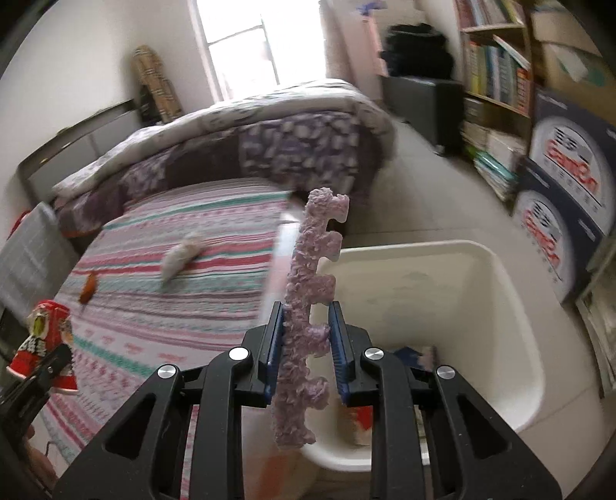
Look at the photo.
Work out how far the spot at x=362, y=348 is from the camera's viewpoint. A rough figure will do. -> 0.08 metres.
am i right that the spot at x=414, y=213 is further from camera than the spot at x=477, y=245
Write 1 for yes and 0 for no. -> 1
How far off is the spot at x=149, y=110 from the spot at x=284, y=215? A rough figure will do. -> 2.60 metres.
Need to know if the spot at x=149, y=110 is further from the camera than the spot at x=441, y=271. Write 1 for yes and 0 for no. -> 1
